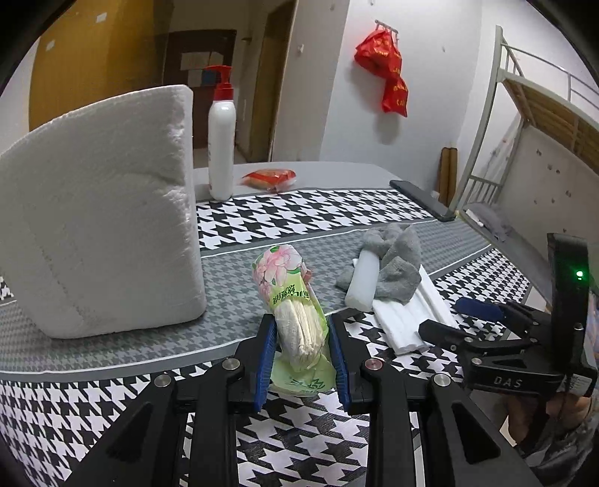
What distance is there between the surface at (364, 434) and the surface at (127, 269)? About 0.184 meters.
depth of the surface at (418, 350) About 0.174 meters.
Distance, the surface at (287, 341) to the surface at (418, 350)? About 0.140 meters.
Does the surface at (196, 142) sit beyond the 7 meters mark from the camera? No.
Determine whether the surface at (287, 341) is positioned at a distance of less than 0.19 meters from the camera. Yes.
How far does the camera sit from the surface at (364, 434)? About 0.117 meters.
